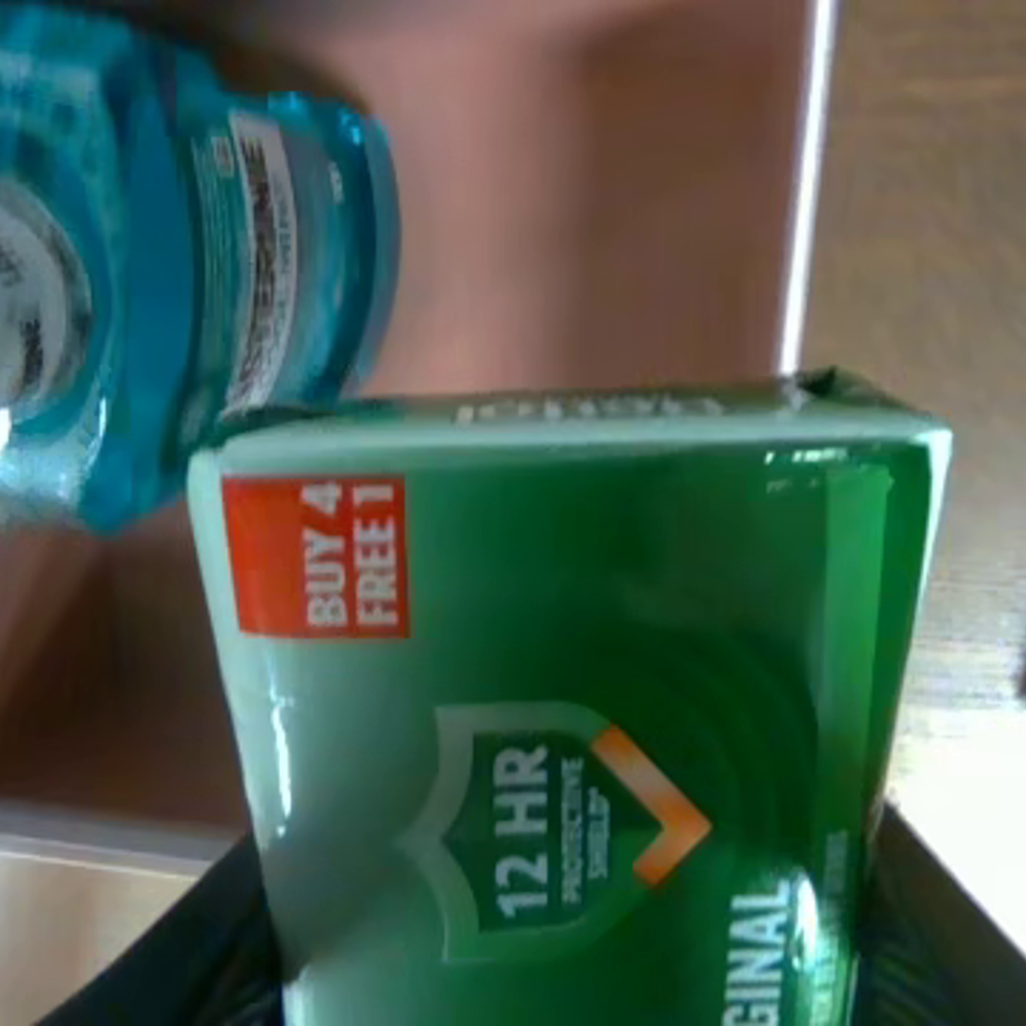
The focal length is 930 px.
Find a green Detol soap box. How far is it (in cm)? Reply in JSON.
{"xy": [562, 597], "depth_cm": 6.4}
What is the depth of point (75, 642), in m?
0.279
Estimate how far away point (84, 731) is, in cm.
26.7
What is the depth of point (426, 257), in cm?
25.8
